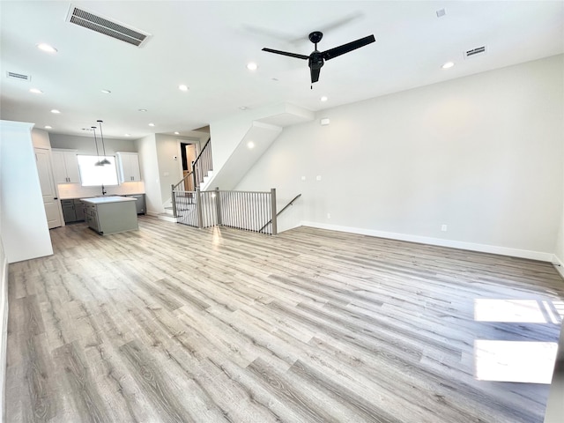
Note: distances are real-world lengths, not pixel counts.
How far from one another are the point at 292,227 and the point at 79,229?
649 cm

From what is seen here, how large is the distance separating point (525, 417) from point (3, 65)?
6637 millimetres

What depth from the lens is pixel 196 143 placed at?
32.6 ft

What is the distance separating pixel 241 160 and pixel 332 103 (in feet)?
10.2

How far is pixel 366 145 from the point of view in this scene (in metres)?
5.29

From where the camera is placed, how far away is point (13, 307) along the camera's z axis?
2.72 m

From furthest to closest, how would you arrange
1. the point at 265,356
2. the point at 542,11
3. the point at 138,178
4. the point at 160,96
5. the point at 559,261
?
the point at 138,178 → the point at 160,96 → the point at 559,261 → the point at 542,11 → the point at 265,356

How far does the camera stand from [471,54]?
128 inches

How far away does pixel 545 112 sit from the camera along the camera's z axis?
3.47 metres

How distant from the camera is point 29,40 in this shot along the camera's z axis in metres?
2.68

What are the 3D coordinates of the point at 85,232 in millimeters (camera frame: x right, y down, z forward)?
(-5673, 599, 6652)

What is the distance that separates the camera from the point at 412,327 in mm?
2223

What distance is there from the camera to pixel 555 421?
82 centimetres

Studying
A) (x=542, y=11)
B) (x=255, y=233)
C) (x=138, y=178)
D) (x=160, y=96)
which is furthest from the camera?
(x=138, y=178)

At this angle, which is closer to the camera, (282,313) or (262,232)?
(282,313)

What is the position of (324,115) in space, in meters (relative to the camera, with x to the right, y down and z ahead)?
(1.09, -2.45, 5.85)

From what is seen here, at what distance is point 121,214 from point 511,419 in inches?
306

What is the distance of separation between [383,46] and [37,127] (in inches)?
370

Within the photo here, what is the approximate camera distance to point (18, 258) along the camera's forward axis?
426 cm

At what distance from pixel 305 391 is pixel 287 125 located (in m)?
6.13

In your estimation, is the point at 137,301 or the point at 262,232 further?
the point at 262,232

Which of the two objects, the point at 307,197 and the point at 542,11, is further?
the point at 307,197

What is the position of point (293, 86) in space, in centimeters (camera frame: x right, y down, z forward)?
(20, -232, 428)
